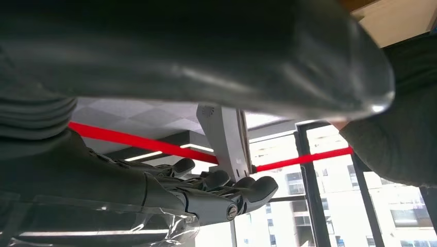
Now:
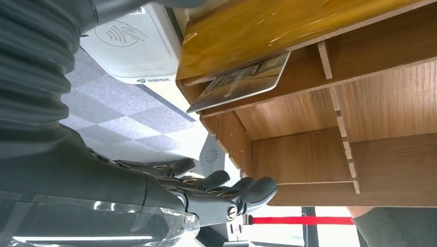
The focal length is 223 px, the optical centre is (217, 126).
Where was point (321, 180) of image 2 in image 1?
out of view
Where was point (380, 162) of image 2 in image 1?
out of view
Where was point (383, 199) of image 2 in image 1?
out of view
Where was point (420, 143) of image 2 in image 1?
out of view
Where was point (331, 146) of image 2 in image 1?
out of view
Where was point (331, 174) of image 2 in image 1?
out of view
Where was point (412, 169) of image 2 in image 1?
out of view
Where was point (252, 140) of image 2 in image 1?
out of view
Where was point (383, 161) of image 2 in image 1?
out of view
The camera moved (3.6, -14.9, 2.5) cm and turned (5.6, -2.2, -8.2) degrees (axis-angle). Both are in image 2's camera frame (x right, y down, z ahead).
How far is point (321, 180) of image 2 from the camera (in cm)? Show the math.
Same point in image 1: out of view, so can't triangulate
Depth: about 20.7 cm
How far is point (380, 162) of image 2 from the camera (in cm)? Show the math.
Same point in image 1: out of view, so can't triangulate
Depth: about 20.9 cm
